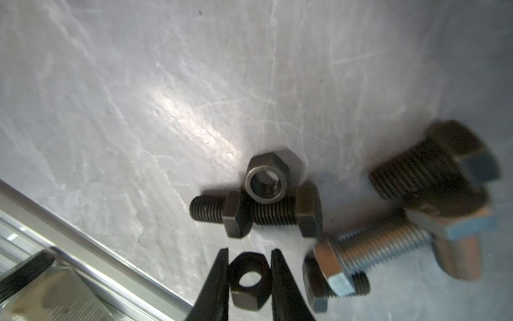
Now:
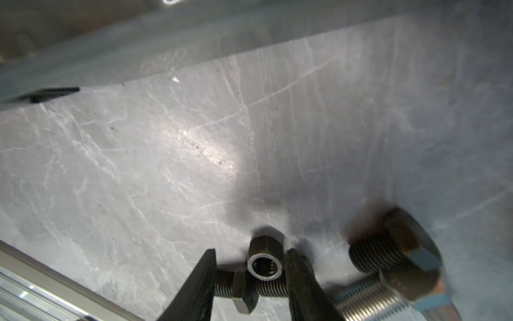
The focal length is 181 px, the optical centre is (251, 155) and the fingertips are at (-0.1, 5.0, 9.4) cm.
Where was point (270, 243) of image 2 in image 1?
[275, 160]
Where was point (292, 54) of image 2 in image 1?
out of view
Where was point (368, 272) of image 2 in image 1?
[394, 197]
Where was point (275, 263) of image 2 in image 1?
[279, 180]
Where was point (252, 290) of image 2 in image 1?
[248, 210]
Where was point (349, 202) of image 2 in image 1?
[383, 112]
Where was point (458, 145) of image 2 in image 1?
out of view
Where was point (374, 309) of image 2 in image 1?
[385, 247]
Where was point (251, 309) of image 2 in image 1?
[243, 232]
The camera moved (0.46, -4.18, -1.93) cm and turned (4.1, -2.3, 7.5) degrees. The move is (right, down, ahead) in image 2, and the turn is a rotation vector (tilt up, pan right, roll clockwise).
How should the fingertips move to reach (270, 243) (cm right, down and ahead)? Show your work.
Same point in image 1: (275, 160)
Lens distortion: small
Corrected for the turn = (275, 160) rotated by (-4.1, 2.3, -7.5) degrees = (284, 169)
Parallax in y = 169 - 243 = -74 px
Pixels from centre = 169 - 155 = 14 px
Depth = (focal length × move down - pixels from centre × move ahead) / parallax = (181 × (-4.18) - 14 × (-1.93)) / (-74) = (-756.58 - (-27.02)) / (-74) = -729.56 / (-74) = 9.9 cm
Right of the camera ≈ 1.1 cm
Down from the camera ≈ 4.5 cm
Offset = (right, down, depth) - fingertips = (1.1, 4.5, 9.9) - (-0.1, 5.0, 9.4) = (1.2, -0.5, 0.5) cm
Would closing now pinch that exact spot? maybe
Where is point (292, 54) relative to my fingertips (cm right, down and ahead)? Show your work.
Same point in image 1: out of view, so can't triangulate
Estimated depth ≈ 7.5 cm
Right of the camera ≈ 1.7 cm
Down from the camera ≈ -4.0 cm
Offset = (right, down, depth) - fingertips = (1.7, -4.0, 7.5) - (-0.1, 5.0, 9.4) = (1.8, -9.0, -1.9) cm
Would closing now pinch that exact spot? no
